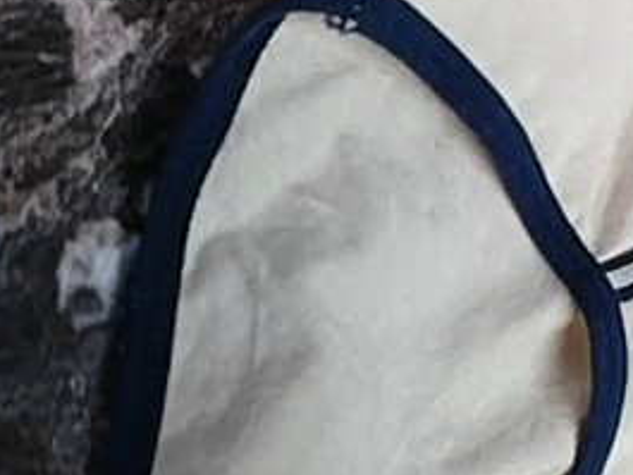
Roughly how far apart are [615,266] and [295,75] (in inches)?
2.93

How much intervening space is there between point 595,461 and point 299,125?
0.283ft

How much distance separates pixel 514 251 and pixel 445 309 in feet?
0.060

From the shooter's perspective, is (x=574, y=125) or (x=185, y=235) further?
(x=574, y=125)

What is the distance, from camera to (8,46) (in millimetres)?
116

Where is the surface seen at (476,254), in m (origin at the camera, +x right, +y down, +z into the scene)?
(0.028, 0.003, 0.144)

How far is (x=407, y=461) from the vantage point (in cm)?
13.4

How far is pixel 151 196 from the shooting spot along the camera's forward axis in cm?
12.3

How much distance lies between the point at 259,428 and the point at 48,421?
3.2 cm

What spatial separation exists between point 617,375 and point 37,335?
10.9 cm

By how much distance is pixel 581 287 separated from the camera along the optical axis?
0.502 feet

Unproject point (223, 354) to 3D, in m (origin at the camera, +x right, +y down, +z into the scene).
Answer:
(-0.014, 0.018, 0.123)

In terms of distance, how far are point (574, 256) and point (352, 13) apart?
0.203 ft

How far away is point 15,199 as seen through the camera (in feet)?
0.377

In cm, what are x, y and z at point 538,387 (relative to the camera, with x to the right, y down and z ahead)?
(4.2, 2.7, 14.9)

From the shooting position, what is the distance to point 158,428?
0.391 ft

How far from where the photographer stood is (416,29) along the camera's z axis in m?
0.140

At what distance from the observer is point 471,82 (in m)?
0.144

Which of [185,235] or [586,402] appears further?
[586,402]

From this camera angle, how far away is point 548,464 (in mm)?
149

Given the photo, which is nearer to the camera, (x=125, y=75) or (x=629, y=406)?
(x=125, y=75)
